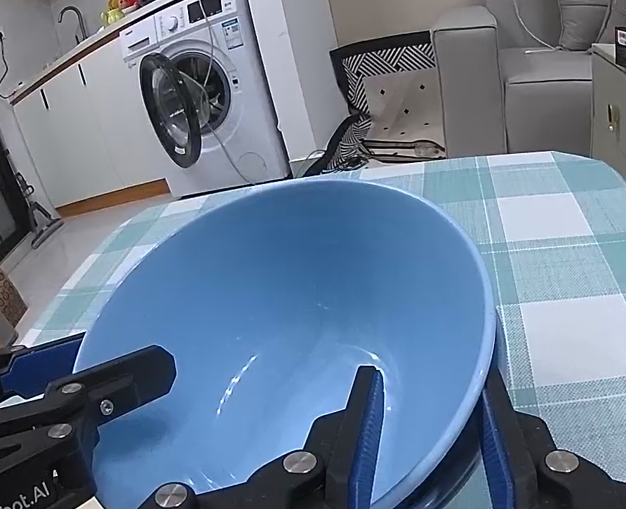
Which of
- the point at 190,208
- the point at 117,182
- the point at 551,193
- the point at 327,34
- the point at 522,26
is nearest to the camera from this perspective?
the point at 551,193

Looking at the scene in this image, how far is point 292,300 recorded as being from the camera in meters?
0.218

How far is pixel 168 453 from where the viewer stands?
16.8 centimetres

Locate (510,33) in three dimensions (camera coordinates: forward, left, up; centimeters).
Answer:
(145.4, -74.5, 92.5)

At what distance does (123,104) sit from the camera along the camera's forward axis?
1849mm

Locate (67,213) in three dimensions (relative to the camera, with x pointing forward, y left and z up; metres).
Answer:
(2.482, 1.643, 0.279)

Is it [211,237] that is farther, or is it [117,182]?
[117,182]

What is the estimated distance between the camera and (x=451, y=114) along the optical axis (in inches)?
46.30

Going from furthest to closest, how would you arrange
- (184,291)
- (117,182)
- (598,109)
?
(117,182), (598,109), (184,291)

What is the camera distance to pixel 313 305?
8.53 inches

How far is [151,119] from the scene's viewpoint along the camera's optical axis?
1.701 meters

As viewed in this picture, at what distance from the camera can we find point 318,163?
164.9cm

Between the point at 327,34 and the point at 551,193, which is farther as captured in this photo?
the point at 327,34

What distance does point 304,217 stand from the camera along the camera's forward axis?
210mm

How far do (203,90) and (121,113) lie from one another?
0.667 metres

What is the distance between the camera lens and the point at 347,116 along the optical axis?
6.593ft

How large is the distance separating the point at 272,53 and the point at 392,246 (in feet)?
4.907

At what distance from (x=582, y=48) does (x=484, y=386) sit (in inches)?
65.72

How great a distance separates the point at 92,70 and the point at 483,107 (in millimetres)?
1806

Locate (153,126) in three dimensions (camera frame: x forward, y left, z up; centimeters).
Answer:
(187.5, 78.0, 58.9)

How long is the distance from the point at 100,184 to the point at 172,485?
251.7 cm

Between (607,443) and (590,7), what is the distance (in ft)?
5.286
